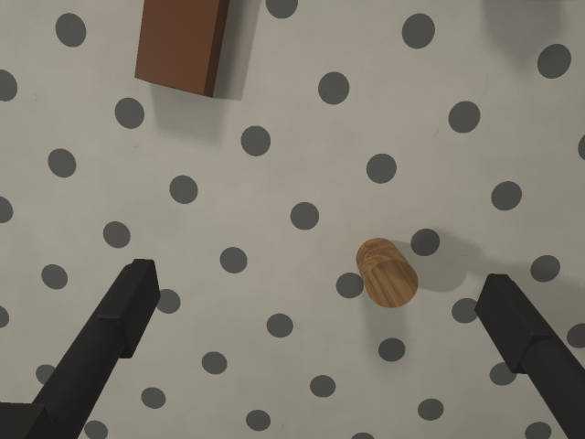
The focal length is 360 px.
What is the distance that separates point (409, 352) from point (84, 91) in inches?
9.88

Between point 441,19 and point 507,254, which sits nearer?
point 441,19

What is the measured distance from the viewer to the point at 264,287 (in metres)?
0.23

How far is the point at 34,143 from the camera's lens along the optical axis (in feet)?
0.70

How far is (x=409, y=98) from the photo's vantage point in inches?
7.86

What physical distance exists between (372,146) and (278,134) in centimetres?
5.4

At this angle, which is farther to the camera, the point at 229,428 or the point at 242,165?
the point at 229,428

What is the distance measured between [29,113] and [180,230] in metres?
0.11

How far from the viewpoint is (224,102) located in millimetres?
204

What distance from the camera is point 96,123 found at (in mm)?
210

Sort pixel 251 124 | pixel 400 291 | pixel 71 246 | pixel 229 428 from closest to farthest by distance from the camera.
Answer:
pixel 400 291
pixel 251 124
pixel 71 246
pixel 229 428

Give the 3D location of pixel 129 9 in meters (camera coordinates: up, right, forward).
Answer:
(0.113, -0.088, 0.196)

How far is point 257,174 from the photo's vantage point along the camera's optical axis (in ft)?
0.70

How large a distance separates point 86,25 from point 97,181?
85 mm

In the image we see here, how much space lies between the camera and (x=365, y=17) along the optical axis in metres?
0.19

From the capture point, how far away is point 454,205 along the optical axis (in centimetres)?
21.2

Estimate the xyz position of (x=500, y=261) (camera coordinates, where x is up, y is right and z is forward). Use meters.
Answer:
(-0.025, 0.124, 0.218)
